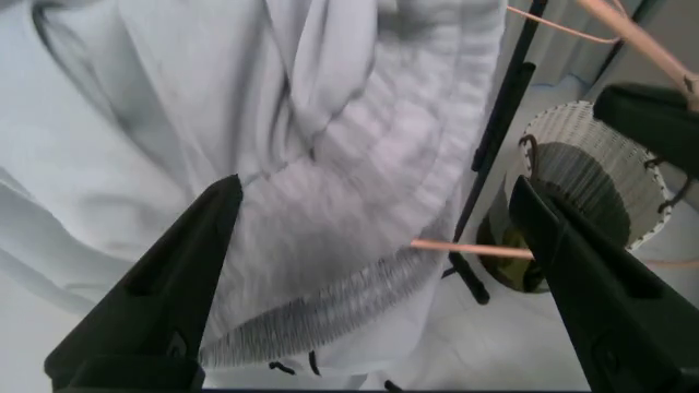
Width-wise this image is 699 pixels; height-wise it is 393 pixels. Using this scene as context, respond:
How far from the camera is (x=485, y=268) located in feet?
3.927

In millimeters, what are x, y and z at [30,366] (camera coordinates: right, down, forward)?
(-960, 509, 1065)

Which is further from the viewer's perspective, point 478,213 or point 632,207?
point 478,213

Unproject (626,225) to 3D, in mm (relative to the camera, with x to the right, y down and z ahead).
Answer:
(731, 71, 921)

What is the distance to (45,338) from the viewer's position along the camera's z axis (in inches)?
43.33

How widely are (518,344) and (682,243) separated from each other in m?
0.722

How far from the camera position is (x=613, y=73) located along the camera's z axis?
1.392 m

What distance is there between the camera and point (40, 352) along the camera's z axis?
3.557ft

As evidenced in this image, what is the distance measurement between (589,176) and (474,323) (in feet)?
1.890

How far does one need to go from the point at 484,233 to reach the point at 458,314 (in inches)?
10.90

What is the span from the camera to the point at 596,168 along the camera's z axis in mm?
1048

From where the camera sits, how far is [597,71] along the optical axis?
5.293 ft

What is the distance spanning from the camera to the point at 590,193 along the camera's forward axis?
3.579 feet

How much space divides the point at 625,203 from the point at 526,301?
1.339ft

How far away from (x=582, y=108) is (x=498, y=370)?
793mm

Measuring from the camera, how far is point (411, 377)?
1.027 metres

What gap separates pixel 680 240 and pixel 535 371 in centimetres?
74.4

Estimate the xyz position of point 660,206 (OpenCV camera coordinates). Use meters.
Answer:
(0.709, 0.020, 0.797)

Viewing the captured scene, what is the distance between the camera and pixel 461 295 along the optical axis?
1.158 meters
